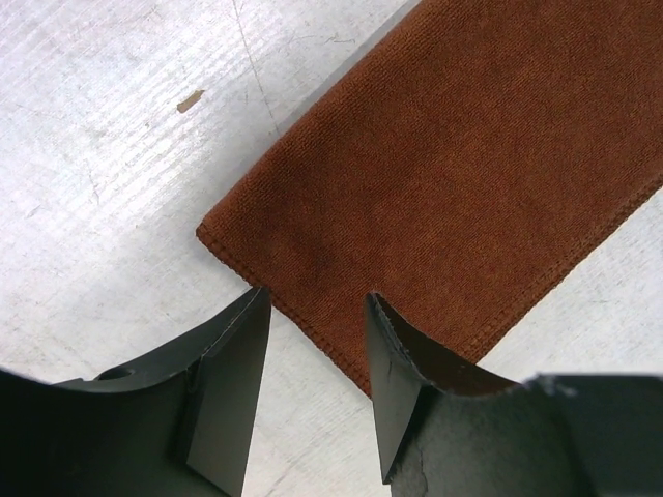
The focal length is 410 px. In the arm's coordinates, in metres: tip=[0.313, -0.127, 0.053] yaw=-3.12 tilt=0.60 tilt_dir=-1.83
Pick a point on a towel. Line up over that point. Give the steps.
Towel: pixel (445, 176)
Spot straight below the gripper: (304, 268)
Error right in the image ≈ 0.063 m
Error up in the image ≈ 0.040 m
Image right, in the arm's axes = (cos(yaw), sin(yaw)) = (cos(-3.12), sin(-3.12)) = (-1.000, -0.022)
Image up, in the arm's axes = (-sin(yaw), cos(yaw)) = (0.022, -1.000)
Move = error right × image right + error up × image up = 0.063 × (-1.000, -0.022) + 0.040 × (0.022, -1.000) = (-0.062, -0.041) m
New position = tip + move = (0.313, -0.127) + (-0.062, -0.041) = (0.251, -0.168) m
Length of the move = √((-0.062)² + (-0.041)²) = 0.074 m
Lined up to begin with (within 0.02 m)? 0.074 ≥ 0.02, so no
